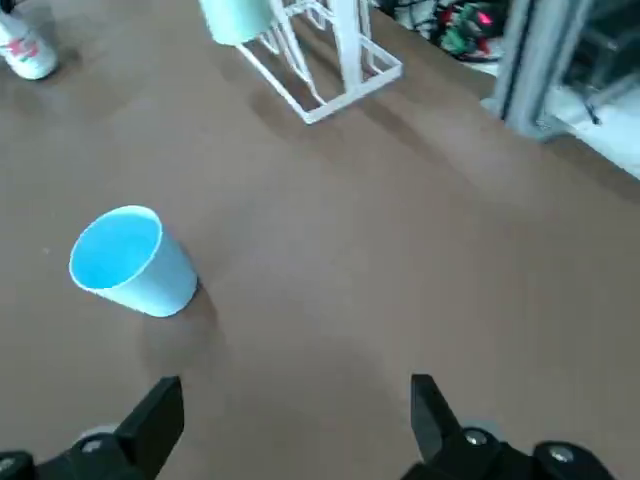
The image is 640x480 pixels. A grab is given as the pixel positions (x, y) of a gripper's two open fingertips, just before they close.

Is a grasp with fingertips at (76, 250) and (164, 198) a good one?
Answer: No

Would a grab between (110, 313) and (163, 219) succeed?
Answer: Yes

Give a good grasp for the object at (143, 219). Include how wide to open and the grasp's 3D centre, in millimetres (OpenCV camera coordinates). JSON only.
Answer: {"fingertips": [[95, 307], [175, 223]], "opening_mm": 90, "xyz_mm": [-151, 18, 317]}

